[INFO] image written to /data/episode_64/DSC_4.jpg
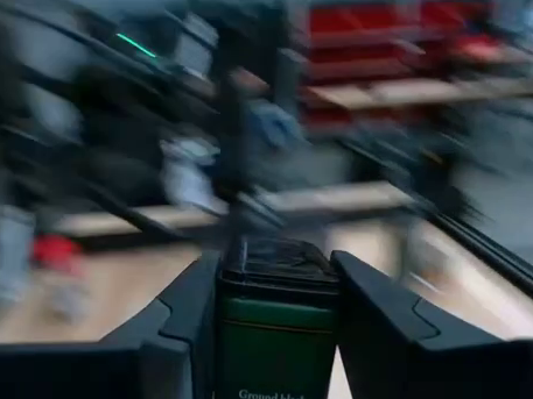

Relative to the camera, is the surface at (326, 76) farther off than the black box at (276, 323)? Yes.
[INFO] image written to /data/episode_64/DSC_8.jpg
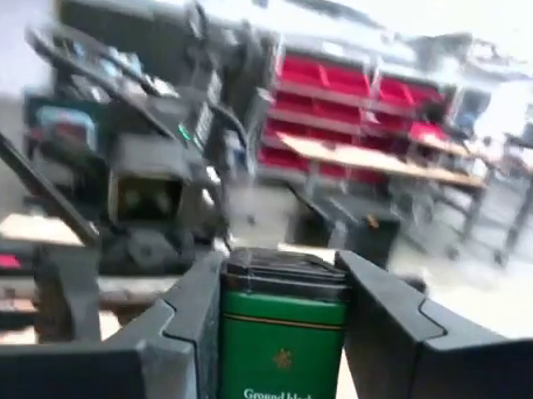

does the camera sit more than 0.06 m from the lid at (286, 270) Yes.
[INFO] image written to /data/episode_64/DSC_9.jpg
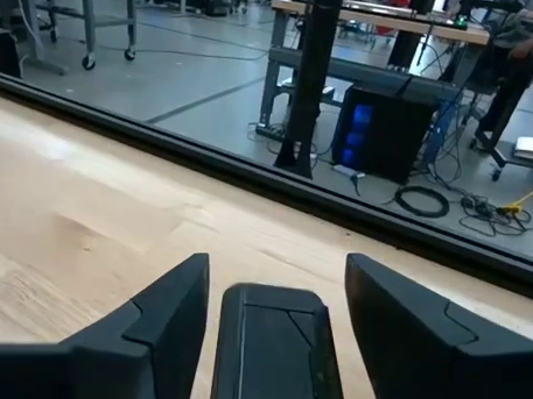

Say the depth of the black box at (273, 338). 0.10 m.
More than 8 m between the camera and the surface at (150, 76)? No.
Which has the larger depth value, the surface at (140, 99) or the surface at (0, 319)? The surface at (140, 99).
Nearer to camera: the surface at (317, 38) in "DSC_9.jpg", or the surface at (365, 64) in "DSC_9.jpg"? The surface at (317, 38) in "DSC_9.jpg".
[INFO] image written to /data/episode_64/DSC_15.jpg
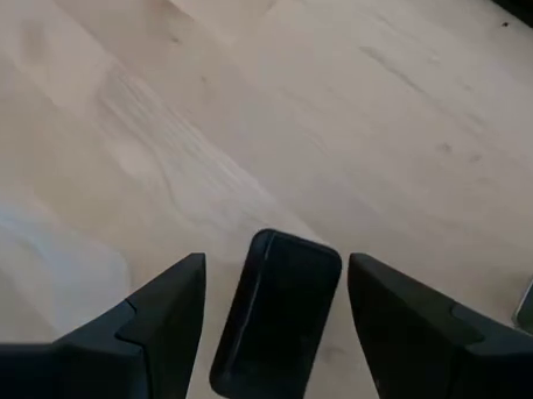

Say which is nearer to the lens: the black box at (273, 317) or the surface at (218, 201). The black box at (273, 317).
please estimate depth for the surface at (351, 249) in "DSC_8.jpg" 2.44 m.
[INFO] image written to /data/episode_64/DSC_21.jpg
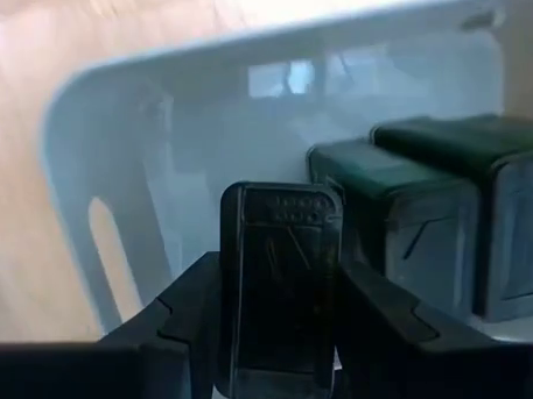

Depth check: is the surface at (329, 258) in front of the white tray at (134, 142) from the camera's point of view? Yes.
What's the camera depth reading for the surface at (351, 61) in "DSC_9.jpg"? 2.24 m.
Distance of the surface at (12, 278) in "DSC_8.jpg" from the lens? 0.21 m.
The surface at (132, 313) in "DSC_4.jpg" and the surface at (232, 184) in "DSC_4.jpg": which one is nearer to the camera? The surface at (132, 313) in "DSC_4.jpg".
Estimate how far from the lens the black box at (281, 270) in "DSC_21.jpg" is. 0.09 m.
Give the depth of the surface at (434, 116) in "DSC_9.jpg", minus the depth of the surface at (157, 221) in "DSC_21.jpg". 1.98 m.
